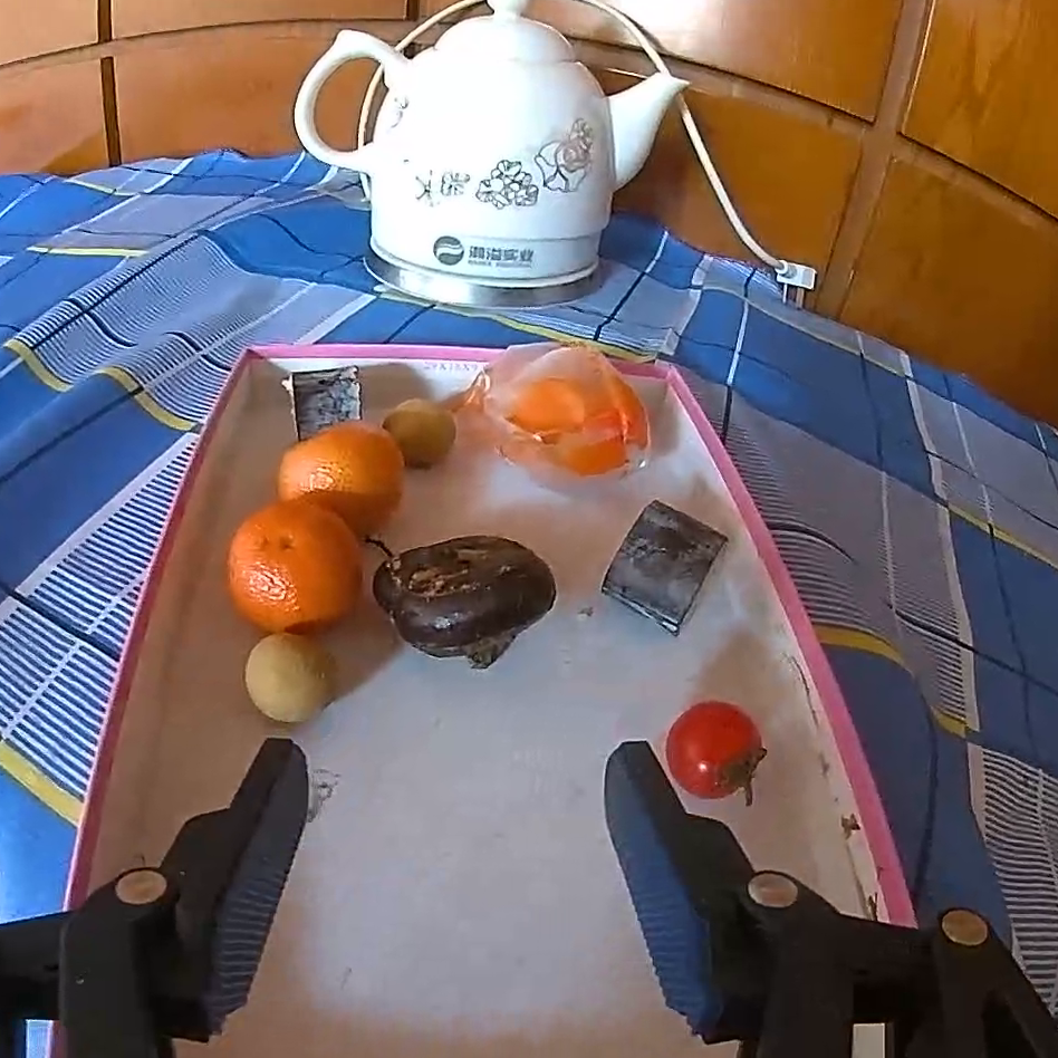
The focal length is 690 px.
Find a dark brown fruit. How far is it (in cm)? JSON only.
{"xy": [465, 592], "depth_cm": 18.0}
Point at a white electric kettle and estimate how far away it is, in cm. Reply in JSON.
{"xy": [499, 154], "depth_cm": 31.5}
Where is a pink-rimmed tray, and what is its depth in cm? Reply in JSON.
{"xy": [772, 574], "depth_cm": 20.1}
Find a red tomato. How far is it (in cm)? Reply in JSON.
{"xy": [713, 748], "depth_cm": 16.1}
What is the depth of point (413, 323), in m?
0.352
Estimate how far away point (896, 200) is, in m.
0.389
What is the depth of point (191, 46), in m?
0.505
